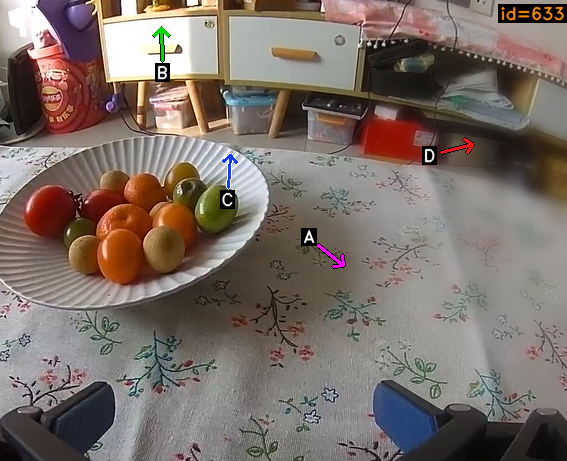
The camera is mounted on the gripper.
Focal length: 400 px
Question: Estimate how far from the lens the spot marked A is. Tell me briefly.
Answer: It's about 29.3 centimeters away.

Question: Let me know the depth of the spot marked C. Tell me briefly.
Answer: 33.5 centimeters from the camera.

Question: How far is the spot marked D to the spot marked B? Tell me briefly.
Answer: approx 100.8 centimeters

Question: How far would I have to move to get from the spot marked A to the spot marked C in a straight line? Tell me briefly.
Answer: It comes to 13.3 centimeters.

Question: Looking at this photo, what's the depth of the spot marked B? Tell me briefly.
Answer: The depth is 104.3 centimeters.

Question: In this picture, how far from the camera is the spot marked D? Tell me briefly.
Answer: 116.9 centimeters or so.

